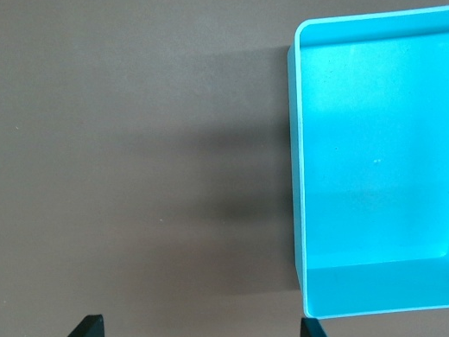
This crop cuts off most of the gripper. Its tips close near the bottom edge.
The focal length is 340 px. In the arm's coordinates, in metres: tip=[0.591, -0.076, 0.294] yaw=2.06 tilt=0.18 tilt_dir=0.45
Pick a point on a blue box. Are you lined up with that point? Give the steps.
Blue box: at (395, 92)
Where the gripper would land: (218, 185)
Gap right in the picture ≈ 0.220 m
Gap up in the picture ≈ 0.117 m
Picture right, in the arm's axes = (cos(yaw), sin(yaw)) = (cos(2.06), sin(2.06)) = (-0.470, 0.883)
Picture up, in the arm's axes = (-sin(yaw), cos(yaw)) = (-0.883, -0.470)
Move = gap right × picture right + gap up × picture up = 0.220 × (-0.470, 0.883) + 0.117 × (-0.883, -0.470) = (-0.207, 0.139) m
New position = tip + move = (0.591, -0.076) + (-0.207, 0.139) = (0.384, 0.063) m
Length of the move = √((-0.207)² + 0.139²) = 0.249 m
Lined up (within 0.02 m)? 0.249 ≥ 0.02, so no
